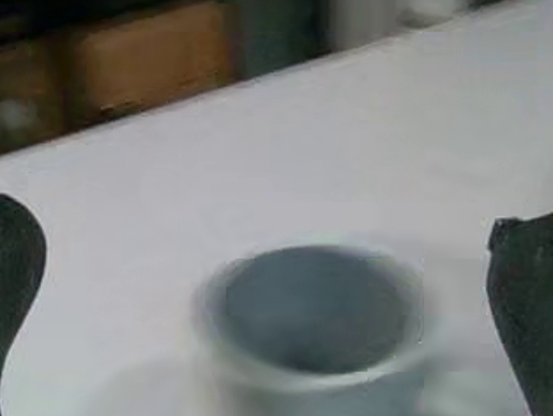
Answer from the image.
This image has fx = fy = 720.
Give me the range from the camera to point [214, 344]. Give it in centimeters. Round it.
The depth is 25 centimeters.
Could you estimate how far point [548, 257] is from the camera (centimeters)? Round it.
I'd say 9 centimeters.
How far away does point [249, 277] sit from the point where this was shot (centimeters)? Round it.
Somewhere near 28 centimeters.
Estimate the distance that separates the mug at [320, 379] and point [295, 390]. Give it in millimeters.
Close to 8 millimeters.
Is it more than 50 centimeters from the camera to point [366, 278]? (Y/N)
N
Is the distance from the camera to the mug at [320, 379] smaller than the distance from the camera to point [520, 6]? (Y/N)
Y
